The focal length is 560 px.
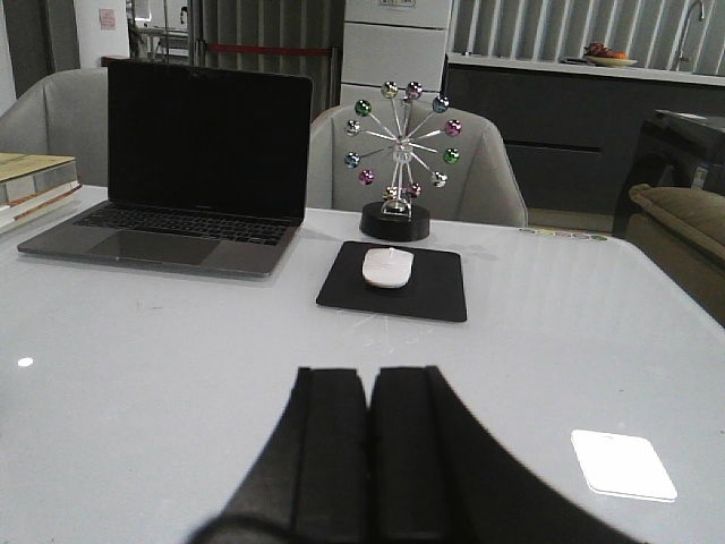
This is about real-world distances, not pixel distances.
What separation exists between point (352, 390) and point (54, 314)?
52.9 cm

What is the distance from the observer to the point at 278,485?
8.1cm

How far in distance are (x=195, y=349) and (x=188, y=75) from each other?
46.4 centimetres

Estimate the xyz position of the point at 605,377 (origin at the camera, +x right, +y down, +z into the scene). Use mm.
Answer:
(225, 109, 514)

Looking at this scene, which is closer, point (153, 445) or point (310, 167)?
point (153, 445)

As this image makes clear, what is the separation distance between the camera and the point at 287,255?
726 millimetres

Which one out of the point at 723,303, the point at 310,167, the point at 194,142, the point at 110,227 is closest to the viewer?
the point at 110,227

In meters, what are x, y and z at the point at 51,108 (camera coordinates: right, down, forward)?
(-0.643, -0.315, 1.177)

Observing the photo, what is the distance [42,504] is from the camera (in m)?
0.34

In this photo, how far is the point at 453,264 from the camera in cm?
73.8

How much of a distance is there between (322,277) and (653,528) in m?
0.42

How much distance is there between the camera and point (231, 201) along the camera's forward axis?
840 millimetres

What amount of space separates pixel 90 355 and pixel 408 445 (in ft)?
1.53

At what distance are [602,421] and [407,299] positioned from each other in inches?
9.48

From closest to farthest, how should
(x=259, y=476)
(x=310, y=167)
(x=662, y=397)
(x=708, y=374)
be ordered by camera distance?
(x=259, y=476) → (x=662, y=397) → (x=708, y=374) → (x=310, y=167)

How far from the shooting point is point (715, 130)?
1654mm

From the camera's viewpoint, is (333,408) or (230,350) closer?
(333,408)

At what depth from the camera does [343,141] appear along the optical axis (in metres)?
1.04

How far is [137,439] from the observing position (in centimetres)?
39.6

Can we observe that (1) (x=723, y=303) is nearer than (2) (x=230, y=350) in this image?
No

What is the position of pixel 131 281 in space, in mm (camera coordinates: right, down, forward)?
(-252, 25, 623)

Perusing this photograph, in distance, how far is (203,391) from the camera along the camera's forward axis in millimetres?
450
